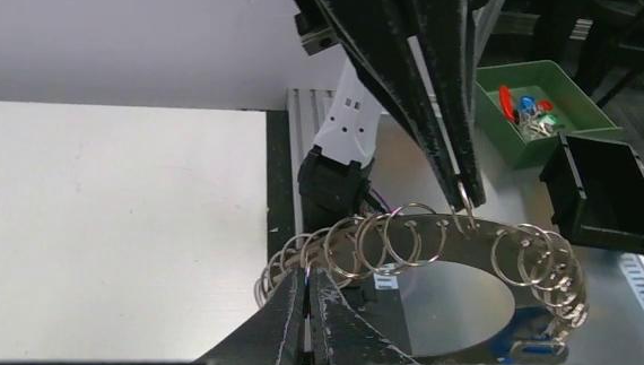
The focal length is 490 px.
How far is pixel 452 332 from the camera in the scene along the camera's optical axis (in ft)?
1.916

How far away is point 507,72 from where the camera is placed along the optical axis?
3.018ft

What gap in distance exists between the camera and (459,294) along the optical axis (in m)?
0.624

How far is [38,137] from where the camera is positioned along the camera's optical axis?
2.349ft

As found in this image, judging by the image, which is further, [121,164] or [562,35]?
[562,35]

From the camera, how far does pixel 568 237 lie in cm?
68.4

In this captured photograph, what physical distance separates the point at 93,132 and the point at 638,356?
808 millimetres

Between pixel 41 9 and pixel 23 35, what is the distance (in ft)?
0.191

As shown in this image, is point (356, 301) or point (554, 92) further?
point (554, 92)

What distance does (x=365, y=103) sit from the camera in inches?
20.75

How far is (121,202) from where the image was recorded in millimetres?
649

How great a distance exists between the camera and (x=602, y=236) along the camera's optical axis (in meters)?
0.673

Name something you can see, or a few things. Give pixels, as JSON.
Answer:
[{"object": "keyring", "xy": [463, 245]}]

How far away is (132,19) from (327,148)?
40.4 centimetres

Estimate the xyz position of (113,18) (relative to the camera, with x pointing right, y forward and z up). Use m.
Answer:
(-0.313, 0.745, 0.244)

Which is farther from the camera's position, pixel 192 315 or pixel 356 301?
pixel 356 301

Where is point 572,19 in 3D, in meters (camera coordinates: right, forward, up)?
(0.937, 1.885, 0.607)

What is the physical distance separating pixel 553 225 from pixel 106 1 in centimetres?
73.5
